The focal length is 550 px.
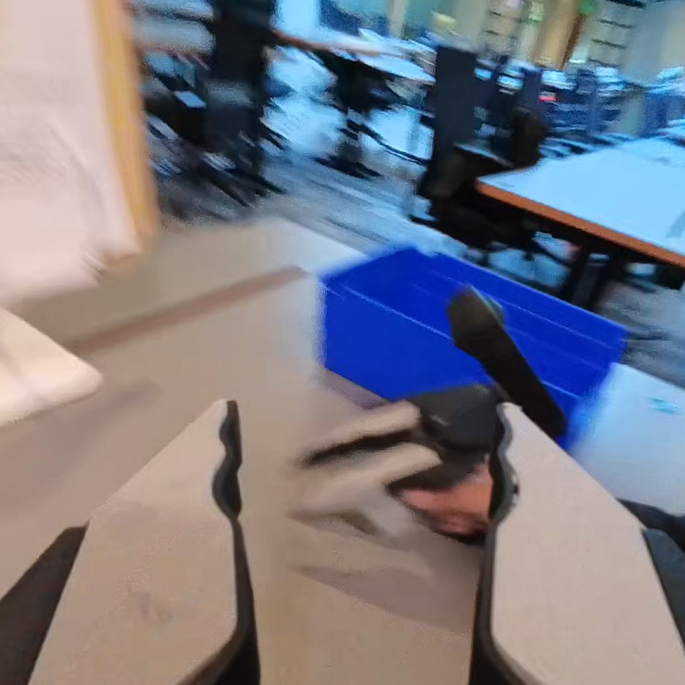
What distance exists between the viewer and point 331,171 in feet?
15.403

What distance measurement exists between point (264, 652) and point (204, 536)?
0.279m

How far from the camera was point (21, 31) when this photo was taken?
1.325 ft

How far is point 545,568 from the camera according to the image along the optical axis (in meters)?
0.076

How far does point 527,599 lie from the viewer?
0.231 feet

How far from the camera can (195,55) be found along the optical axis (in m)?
2.893

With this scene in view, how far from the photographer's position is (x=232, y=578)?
0.250ft

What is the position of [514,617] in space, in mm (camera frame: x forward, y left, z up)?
(68, -24, -38)

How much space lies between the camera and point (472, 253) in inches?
125.40

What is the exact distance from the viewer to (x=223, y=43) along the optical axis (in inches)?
115.58

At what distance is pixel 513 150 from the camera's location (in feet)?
7.797

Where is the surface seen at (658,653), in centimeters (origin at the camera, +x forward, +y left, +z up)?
(6.1, -4.1, -4.0)

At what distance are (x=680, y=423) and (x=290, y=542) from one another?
0.536m

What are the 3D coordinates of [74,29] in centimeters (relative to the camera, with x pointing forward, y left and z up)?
(43.1, 17.7, 19.9)
